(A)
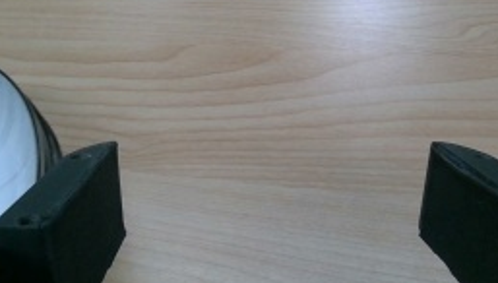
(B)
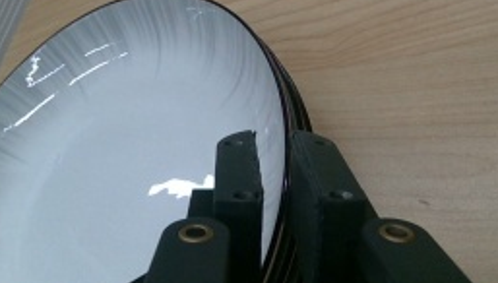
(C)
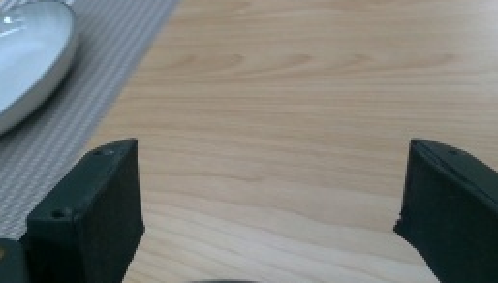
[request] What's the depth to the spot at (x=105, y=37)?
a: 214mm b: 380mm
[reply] b
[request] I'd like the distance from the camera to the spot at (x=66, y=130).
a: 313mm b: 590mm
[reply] a
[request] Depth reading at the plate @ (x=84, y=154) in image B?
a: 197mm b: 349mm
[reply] a
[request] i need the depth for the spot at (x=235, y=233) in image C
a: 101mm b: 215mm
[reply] b
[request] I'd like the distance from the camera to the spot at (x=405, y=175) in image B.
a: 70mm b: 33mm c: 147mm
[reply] c
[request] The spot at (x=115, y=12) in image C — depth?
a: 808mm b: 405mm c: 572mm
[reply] b
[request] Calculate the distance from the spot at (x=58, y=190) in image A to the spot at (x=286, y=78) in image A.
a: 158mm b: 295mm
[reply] a
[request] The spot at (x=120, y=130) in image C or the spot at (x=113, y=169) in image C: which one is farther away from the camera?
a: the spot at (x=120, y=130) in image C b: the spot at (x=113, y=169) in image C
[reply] a
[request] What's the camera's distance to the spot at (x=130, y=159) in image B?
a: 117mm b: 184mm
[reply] b
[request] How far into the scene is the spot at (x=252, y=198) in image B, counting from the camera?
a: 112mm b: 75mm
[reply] b
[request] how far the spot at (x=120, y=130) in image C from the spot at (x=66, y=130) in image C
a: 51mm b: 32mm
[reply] a
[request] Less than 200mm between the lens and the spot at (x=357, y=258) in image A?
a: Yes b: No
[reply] a
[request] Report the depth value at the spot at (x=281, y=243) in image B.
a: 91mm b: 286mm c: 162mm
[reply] a
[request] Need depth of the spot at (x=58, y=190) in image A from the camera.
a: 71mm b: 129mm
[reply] a
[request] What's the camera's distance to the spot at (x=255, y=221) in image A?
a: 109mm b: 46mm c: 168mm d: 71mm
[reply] c
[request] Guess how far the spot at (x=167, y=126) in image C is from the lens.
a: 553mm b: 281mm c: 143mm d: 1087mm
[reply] b
